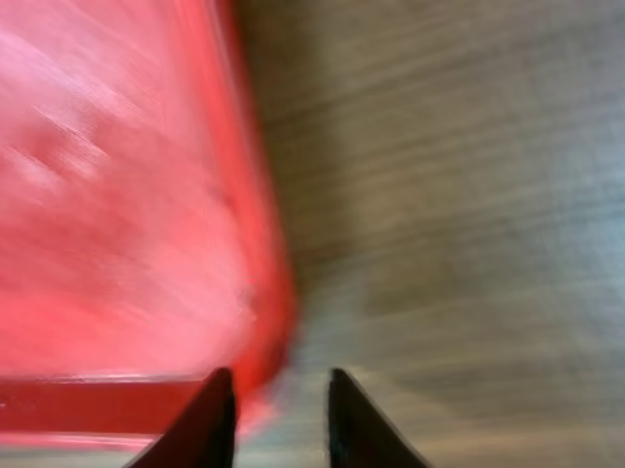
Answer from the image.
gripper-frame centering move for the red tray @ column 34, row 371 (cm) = 8 to the left, then 3 down
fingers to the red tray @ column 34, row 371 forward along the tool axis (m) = 0.04
